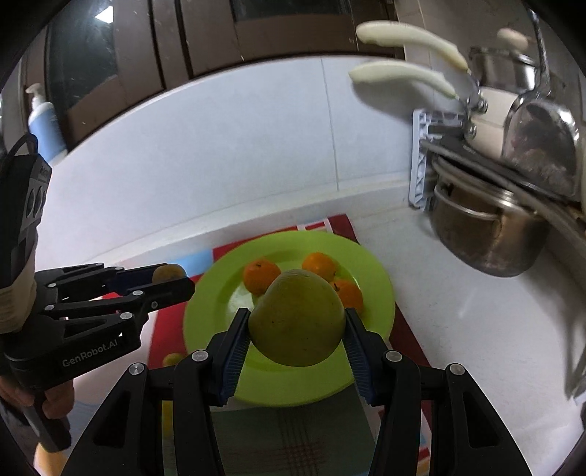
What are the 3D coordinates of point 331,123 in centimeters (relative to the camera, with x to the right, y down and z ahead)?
(4.6, -17.0, 26.4)

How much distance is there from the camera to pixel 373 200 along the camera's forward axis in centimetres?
33.1

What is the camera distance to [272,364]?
182 mm

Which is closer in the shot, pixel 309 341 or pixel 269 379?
pixel 309 341

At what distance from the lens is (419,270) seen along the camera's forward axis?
0.244 meters

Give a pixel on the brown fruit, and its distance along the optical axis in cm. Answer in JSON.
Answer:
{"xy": [168, 273], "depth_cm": 14.9}

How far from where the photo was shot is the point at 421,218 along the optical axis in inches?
12.65

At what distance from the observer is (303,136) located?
0.268m

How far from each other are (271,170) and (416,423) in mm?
300

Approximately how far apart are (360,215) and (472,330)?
23.4 cm

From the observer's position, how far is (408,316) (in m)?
0.201

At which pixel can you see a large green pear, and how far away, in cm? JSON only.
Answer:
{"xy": [297, 322], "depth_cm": 8.9}

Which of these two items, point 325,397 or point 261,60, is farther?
point 261,60

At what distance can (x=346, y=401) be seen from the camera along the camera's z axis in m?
0.150

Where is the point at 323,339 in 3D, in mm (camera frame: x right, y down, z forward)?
(12, 38, 91)

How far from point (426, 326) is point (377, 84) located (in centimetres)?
30.8

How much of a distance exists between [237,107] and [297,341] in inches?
10.41

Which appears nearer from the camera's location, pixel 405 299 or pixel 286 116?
pixel 405 299

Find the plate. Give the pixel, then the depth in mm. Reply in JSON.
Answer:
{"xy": [204, 322], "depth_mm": 218}

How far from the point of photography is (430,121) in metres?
0.237
